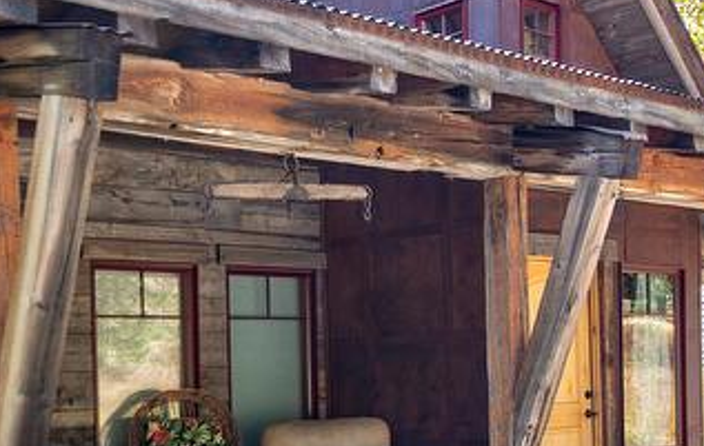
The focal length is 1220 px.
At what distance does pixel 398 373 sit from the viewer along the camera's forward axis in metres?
8.02

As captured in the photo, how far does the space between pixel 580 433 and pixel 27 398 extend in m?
5.82

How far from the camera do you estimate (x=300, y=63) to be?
501cm

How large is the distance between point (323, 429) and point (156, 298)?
1.30 metres

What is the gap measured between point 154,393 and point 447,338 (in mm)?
1881

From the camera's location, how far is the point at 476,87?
5272 mm

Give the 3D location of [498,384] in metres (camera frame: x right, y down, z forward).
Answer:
(0.69, 0.77, 5.94)

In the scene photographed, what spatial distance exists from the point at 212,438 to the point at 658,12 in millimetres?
4812

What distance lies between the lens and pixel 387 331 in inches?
319

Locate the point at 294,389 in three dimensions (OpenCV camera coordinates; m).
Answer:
(-0.40, 1.14, 8.32)

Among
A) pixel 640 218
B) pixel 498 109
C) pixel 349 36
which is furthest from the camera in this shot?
pixel 640 218

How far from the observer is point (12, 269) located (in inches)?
149

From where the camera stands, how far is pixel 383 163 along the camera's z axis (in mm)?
5599

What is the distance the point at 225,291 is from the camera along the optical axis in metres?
7.82

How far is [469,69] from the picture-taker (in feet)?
17.2

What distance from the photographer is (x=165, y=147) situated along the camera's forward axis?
293 inches

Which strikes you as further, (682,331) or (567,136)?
(682,331)

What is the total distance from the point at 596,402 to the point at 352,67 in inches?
184

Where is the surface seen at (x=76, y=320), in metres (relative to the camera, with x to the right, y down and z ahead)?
(-1.59, 0.57, 6.94)

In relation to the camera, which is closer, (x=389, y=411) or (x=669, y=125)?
(x=669, y=125)

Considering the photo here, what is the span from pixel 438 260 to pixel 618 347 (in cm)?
195

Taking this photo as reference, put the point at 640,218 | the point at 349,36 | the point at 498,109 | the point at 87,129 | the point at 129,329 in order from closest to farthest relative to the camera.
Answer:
the point at 87,129, the point at 349,36, the point at 498,109, the point at 129,329, the point at 640,218

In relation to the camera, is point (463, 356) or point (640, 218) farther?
point (640, 218)
